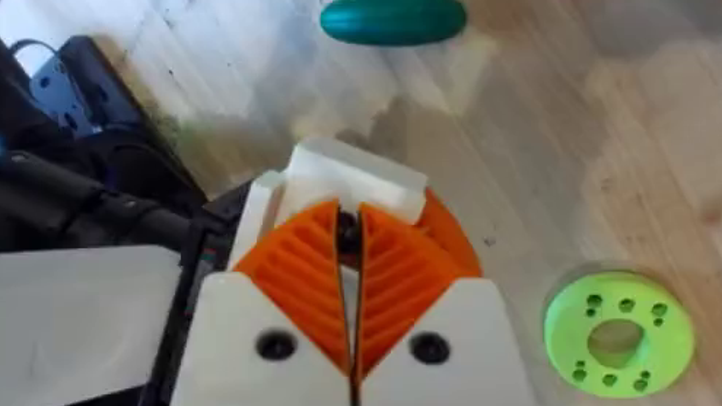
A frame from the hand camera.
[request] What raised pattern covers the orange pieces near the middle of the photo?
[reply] Ridges
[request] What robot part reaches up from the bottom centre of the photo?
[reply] Gripper
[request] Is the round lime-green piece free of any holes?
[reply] No, it has several holes
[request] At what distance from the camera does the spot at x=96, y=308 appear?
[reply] 18.3 centimetres
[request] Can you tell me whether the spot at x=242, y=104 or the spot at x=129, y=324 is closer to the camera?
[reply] the spot at x=129, y=324
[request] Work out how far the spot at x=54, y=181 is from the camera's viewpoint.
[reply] 22.7 centimetres
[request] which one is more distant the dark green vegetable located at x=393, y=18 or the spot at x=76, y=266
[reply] the dark green vegetable located at x=393, y=18
